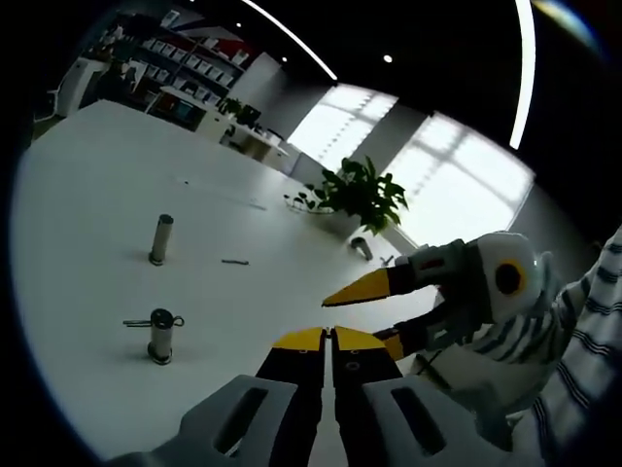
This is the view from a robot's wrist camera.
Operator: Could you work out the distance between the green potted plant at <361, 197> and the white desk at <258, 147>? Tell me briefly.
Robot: Straight line: 118.9 in.
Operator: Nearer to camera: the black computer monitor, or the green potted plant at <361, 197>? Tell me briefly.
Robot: the green potted plant
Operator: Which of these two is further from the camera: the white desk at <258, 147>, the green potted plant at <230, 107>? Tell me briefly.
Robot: That would be the white desk.
